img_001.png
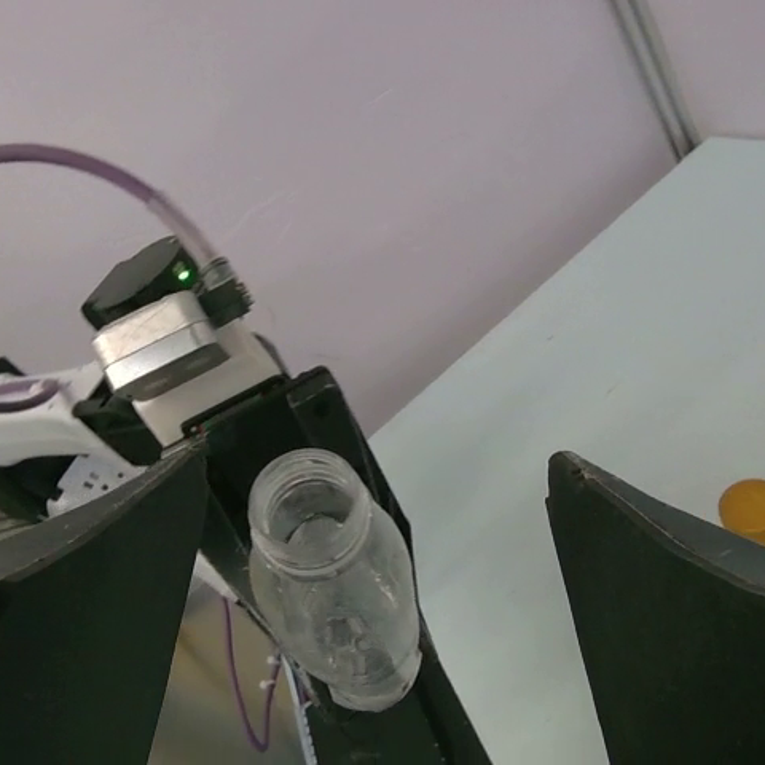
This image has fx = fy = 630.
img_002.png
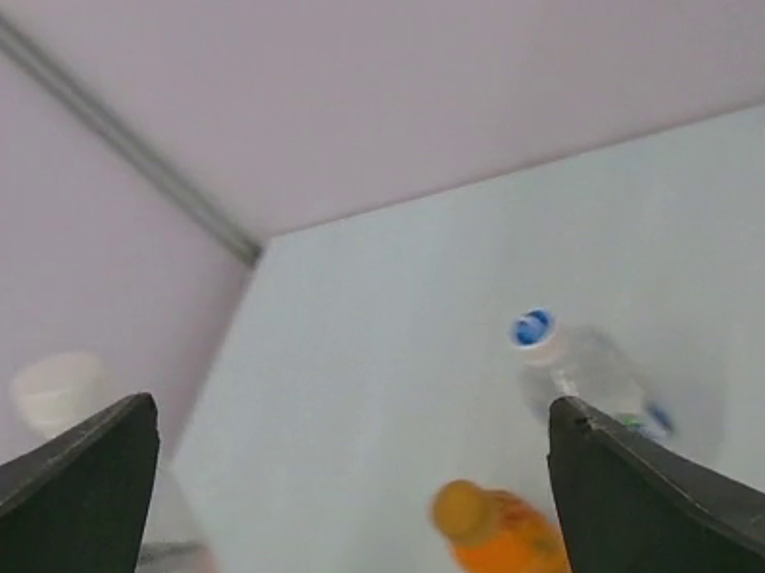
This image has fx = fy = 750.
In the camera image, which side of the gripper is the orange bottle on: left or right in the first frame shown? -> Right.
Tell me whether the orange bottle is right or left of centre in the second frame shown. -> Right.
